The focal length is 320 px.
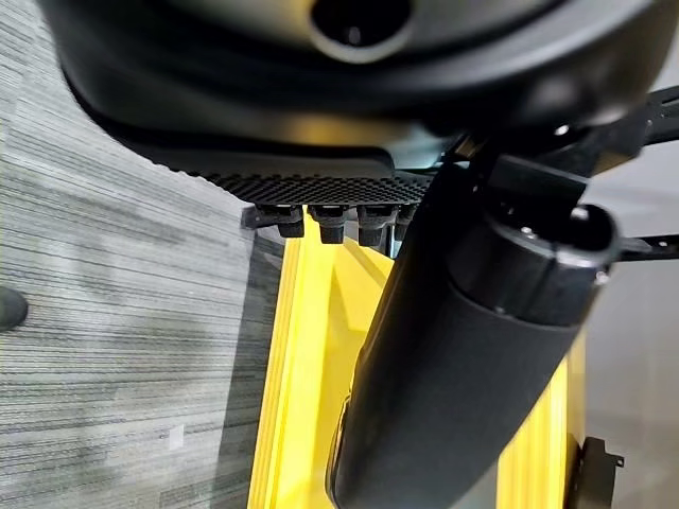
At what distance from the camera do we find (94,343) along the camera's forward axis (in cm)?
47.5

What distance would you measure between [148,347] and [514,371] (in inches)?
23.92

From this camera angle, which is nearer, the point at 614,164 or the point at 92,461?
the point at 614,164

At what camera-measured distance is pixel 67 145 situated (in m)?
0.462

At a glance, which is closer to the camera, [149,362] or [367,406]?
[367,406]

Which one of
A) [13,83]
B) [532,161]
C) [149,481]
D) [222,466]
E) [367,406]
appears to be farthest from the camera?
[222,466]

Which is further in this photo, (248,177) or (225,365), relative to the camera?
(225,365)

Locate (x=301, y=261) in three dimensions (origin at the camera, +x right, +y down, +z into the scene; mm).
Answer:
(-94, -9, 555)

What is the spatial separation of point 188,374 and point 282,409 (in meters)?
0.197

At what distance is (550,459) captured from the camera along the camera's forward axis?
0.295 meters

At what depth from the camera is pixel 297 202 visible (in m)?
0.105

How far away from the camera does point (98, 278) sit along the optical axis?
1.573 feet

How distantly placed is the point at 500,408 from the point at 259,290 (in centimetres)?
67.6

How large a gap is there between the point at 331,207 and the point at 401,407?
0.089 meters

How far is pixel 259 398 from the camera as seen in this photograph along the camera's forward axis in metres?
0.682

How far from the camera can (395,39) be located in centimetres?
4.2

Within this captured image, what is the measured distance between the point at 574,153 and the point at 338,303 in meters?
0.584

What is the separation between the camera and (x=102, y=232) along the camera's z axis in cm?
48.6

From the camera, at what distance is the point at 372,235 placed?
180mm

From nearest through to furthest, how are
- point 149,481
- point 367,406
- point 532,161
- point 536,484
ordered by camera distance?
point 532,161 → point 367,406 → point 536,484 → point 149,481

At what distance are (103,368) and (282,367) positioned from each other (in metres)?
0.265

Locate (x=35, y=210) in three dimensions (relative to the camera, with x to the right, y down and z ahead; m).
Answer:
(-0.437, -0.076, 0.429)

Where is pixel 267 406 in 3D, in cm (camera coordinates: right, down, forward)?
(-14.3, 22.7, 51.8)
